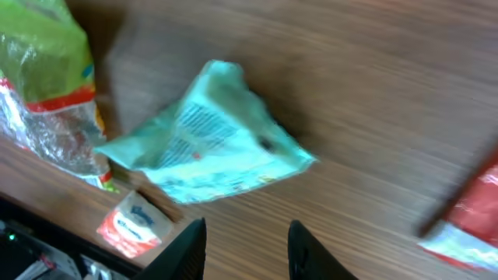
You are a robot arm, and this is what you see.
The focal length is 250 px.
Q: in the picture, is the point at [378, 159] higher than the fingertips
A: Yes.
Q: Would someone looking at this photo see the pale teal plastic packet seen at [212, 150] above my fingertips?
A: Yes.
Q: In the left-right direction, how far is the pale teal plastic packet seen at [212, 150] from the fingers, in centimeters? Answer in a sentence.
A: Seen from the wrist camera, the pale teal plastic packet seen at [212, 150] is offset from the fingertips by 1.7 centimeters to the left.
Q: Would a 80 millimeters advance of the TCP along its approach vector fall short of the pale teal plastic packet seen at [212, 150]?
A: No
